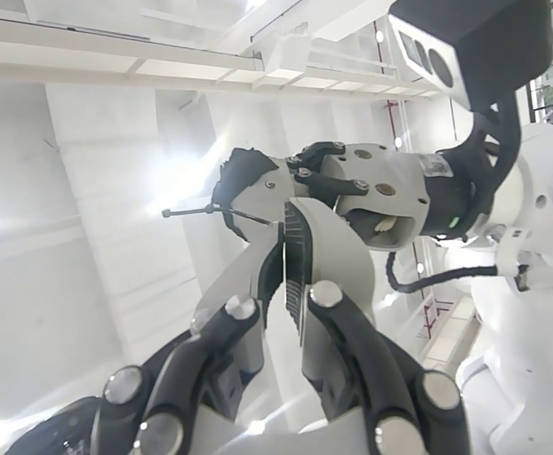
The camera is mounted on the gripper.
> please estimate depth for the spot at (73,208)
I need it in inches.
approximately 194.9 inches
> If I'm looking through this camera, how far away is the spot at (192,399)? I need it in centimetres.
approximately 6.9 centimetres
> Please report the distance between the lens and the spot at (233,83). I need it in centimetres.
approximately 603.6 centimetres
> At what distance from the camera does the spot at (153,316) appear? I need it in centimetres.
approximately 575.3 centimetres
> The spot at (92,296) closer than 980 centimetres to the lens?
yes
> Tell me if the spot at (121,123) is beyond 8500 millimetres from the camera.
no
